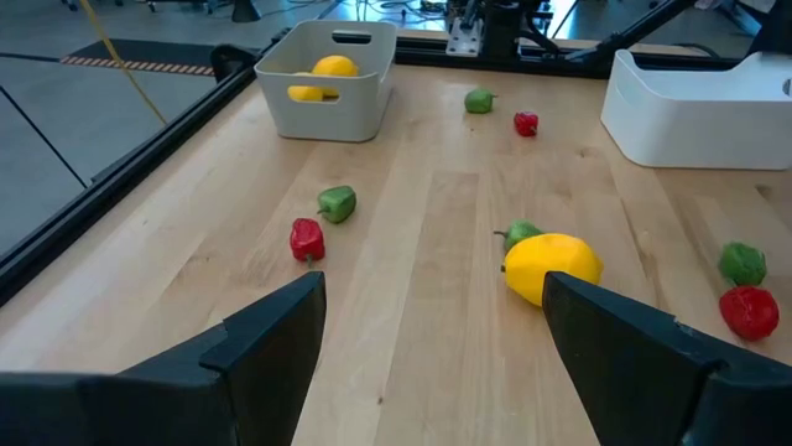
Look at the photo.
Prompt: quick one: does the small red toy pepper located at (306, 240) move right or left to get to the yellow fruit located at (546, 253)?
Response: Right.

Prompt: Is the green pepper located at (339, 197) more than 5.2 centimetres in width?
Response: No.

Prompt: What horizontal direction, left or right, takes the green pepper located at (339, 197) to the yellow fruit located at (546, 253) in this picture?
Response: Right.

